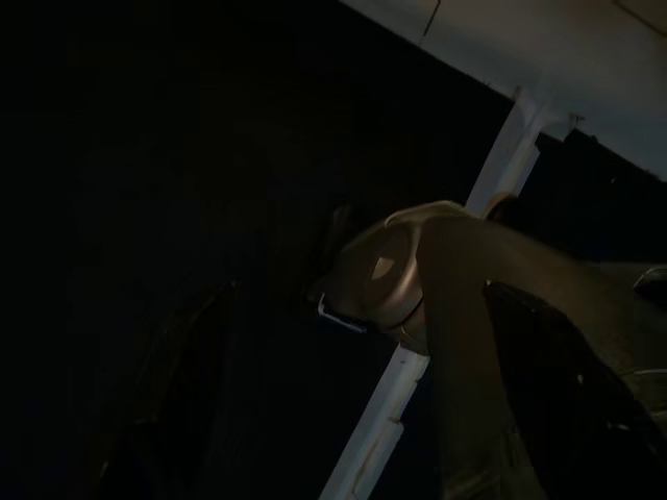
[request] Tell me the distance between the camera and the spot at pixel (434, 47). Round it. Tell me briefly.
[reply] 0.58 m from the camera.
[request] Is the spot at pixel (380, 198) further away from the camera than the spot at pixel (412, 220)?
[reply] Yes
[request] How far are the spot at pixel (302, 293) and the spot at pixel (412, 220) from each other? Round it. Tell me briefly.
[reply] It comes to 0.34 m.
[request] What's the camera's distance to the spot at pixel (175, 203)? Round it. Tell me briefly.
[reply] The spot at pixel (175, 203) sits about 0.55 m away.
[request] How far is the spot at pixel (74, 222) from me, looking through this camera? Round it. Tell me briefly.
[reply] Its depth is about 0.53 m.
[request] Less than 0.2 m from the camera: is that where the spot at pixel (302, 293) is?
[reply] No
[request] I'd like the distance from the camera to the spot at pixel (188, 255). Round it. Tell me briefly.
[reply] Somewhere near 0.56 m.
